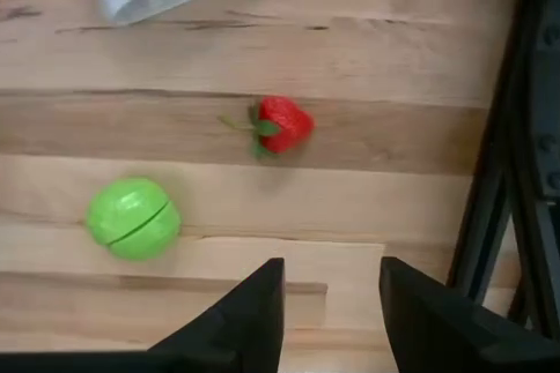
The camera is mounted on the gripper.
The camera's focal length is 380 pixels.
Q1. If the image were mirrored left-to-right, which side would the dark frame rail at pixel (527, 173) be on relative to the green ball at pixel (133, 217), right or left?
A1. left

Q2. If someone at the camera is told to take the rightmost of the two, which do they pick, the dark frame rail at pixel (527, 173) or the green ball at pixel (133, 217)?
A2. the dark frame rail

